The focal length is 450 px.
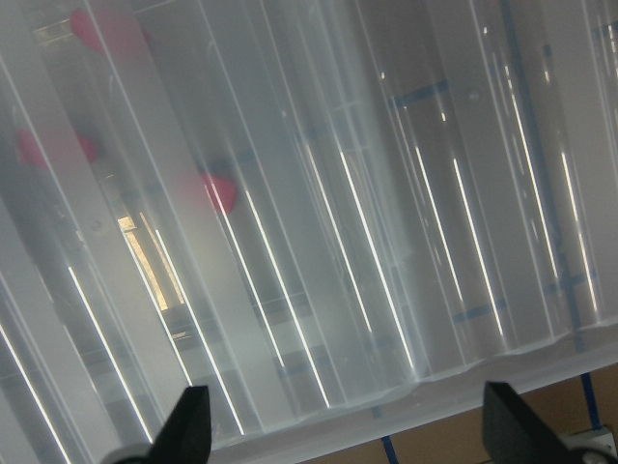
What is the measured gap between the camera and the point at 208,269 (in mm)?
303

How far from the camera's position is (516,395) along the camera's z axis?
0.132 m

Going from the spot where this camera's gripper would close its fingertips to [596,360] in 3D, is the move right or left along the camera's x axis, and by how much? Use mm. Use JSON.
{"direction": "right", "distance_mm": 182}

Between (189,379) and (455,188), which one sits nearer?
(455,188)

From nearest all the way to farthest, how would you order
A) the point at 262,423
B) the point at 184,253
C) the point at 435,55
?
1. the point at 435,55
2. the point at 184,253
3. the point at 262,423

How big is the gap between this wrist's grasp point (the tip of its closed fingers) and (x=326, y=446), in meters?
0.194

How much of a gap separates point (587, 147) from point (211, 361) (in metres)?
0.291

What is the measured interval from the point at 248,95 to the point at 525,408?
0.750 feet

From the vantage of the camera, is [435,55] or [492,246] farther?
[492,246]

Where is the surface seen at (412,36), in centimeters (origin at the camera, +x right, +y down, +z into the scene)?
(6.0, -11.8, 27.3)

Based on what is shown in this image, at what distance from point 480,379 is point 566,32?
232mm

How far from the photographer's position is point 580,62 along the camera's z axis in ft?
0.909

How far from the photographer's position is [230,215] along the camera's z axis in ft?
0.970

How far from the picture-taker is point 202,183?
291mm

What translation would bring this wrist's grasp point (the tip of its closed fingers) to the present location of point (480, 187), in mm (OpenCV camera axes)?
(98, -87, 132)

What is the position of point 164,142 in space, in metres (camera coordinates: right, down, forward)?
(-0.096, -0.055, 0.285)

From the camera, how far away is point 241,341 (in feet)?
1.032

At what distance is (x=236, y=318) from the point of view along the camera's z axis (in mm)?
311

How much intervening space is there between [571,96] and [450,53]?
0.082m

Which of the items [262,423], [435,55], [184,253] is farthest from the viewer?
[262,423]

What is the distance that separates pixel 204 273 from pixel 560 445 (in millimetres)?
238

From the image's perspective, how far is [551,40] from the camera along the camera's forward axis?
0.274 metres

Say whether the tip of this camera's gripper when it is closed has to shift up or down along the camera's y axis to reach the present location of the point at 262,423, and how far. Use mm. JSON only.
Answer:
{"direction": "down", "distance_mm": 83}

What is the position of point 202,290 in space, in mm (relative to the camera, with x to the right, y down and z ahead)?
(-77, 42, 307)

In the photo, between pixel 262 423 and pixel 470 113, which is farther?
pixel 262 423

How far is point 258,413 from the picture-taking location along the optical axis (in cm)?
32.6

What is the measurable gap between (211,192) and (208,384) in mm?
139
